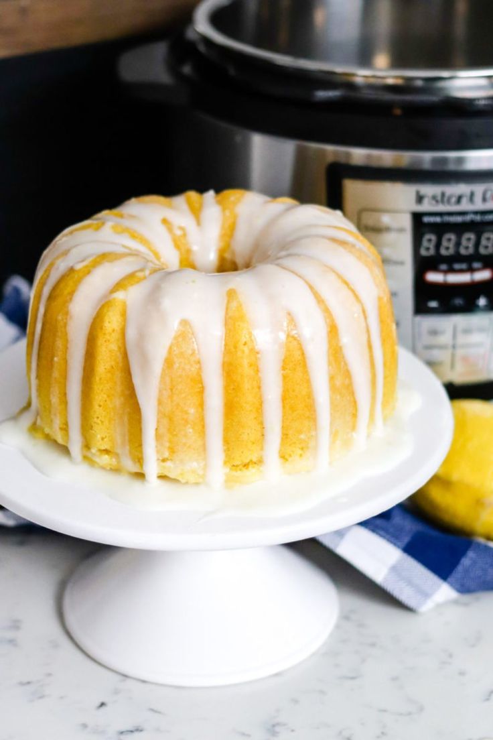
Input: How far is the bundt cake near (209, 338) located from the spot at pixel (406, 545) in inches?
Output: Roughly 8 inches in a straight line.
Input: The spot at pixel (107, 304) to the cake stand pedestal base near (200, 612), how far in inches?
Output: The distance is about 7 inches.
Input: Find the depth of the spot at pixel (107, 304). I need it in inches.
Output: About 29 inches.
